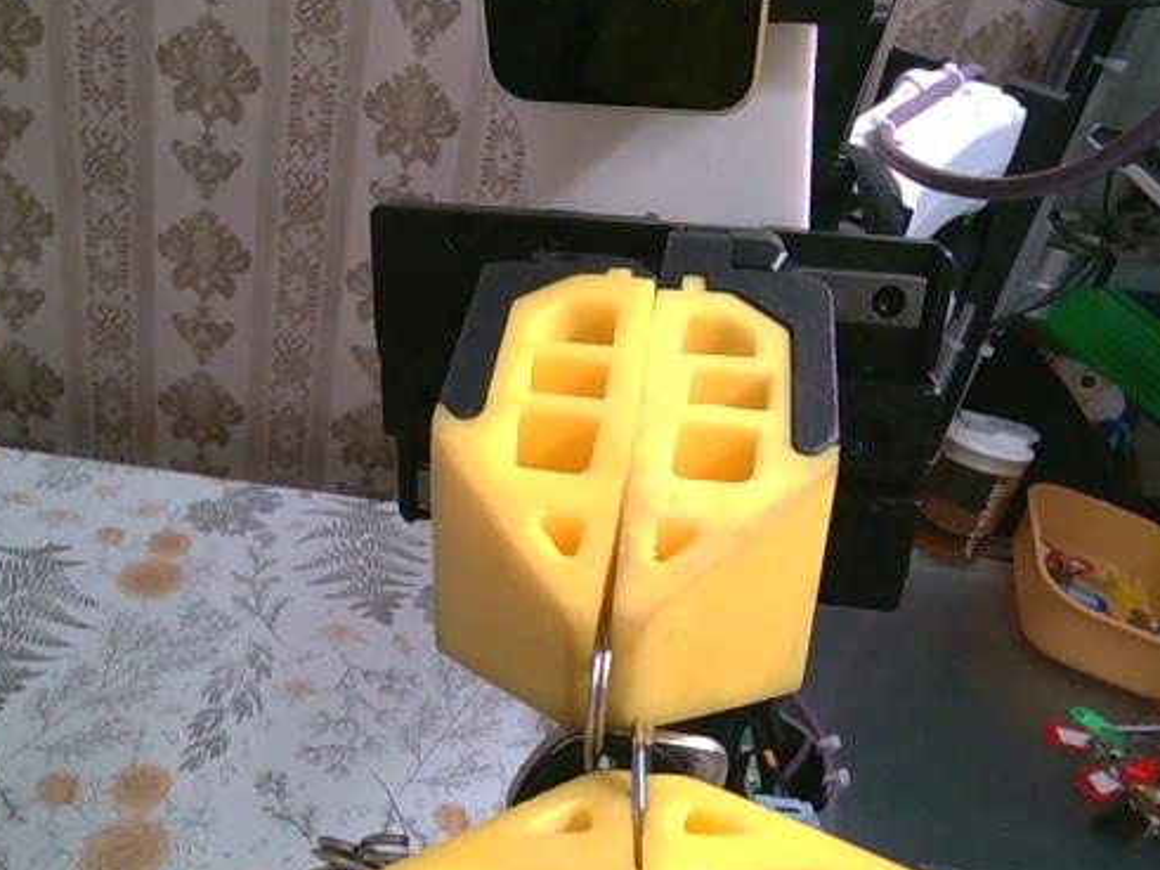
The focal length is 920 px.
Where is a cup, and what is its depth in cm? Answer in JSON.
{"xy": [986, 455], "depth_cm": 83.6}
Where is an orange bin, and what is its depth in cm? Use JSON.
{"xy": [1076, 537], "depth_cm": 93.7}
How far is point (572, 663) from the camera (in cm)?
9.5
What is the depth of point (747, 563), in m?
0.101
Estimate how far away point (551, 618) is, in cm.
9.5
